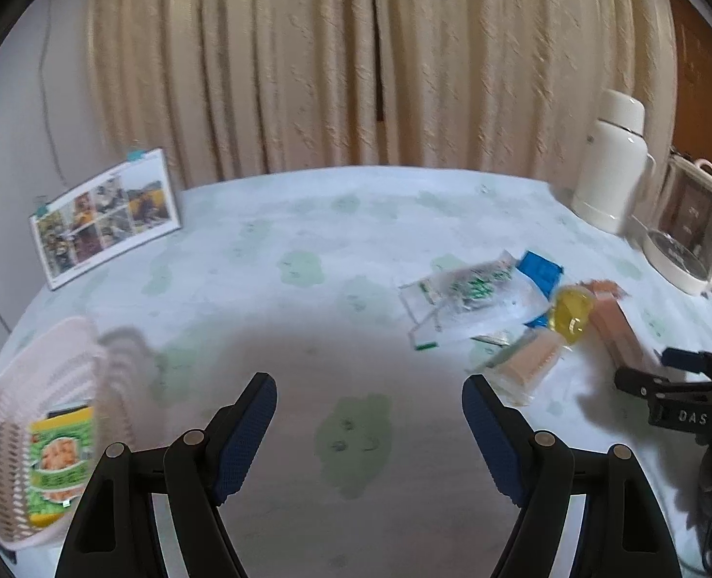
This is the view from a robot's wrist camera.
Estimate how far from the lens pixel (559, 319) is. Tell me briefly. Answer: Maybe 0.206 meters.
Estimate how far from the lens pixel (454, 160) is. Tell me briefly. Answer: Maybe 0.896 meters.
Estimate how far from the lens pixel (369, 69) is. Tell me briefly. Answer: Maybe 0.662 meters.
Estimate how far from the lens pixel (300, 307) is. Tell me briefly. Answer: Maybe 0.257 meters.
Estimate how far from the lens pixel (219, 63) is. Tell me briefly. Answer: Maybe 0.625 meters.
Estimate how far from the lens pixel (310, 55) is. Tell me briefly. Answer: Maybe 0.683 meters.
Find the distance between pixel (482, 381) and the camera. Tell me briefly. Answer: About 0.101 meters.
